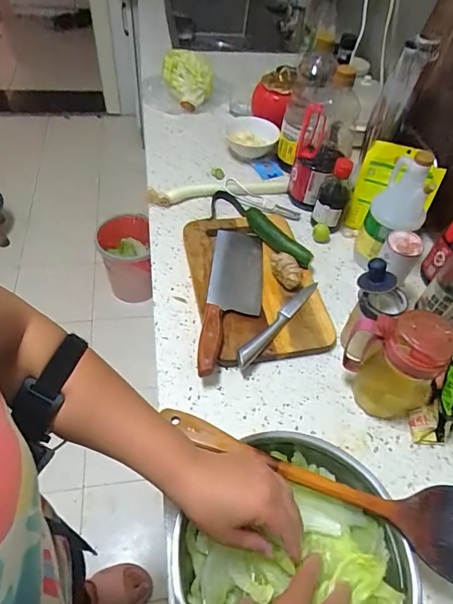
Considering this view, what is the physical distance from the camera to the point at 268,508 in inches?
13.86

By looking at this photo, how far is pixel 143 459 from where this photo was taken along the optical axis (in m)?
0.361

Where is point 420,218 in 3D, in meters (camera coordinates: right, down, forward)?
(0.304, -0.131, 0.649)

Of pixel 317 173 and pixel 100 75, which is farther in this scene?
pixel 100 75

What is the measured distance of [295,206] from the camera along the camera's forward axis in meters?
0.834

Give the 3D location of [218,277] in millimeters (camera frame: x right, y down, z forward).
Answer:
(-13, -40, 682)

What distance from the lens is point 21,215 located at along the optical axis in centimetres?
238.1

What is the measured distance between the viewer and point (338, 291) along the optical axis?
71.5 centimetres

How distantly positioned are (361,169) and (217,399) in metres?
0.503

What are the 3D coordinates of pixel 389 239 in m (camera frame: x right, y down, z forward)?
(0.241, -0.092, 0.609)

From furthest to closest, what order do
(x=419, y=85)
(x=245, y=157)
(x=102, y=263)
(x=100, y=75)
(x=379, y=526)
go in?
(x=100, y=75), (x=102, y=263), (x=245, y=157), (x=419, y=85), (x=379, y=526)

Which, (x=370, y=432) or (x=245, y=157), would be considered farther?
(x=245, y=157)

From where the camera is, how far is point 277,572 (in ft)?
1.307

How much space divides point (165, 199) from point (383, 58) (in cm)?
60.4

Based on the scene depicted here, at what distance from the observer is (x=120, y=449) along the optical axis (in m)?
0.363

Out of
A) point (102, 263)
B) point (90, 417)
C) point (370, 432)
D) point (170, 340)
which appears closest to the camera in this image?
point (90, 417)

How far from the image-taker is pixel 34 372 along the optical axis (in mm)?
355

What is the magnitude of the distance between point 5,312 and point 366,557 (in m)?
0.412

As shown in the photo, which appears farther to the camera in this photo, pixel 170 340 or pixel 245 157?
pixel 245 157

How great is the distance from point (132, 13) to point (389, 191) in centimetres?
158.4

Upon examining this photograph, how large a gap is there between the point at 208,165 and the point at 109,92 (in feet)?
5.723

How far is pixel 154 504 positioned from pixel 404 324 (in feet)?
3.347

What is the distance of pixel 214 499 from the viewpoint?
353 millimetres
